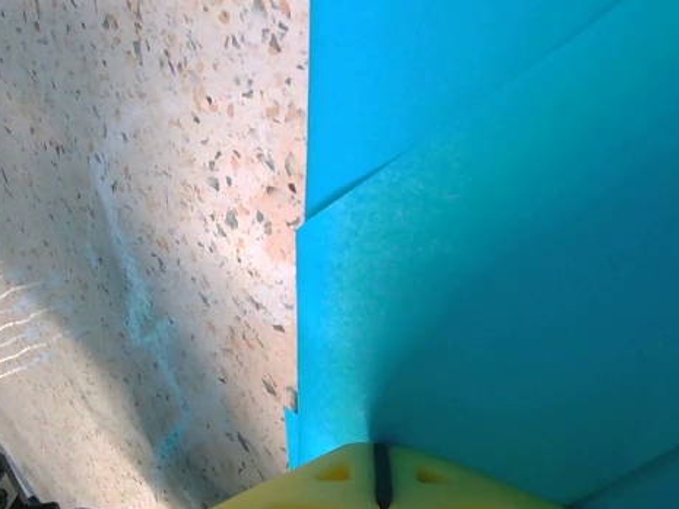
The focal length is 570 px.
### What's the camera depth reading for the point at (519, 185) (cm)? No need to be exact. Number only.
6

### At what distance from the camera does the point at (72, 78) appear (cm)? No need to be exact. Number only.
13

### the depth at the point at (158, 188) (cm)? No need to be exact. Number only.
12

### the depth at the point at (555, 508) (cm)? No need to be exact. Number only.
7

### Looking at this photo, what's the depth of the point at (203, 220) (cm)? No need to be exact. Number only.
11

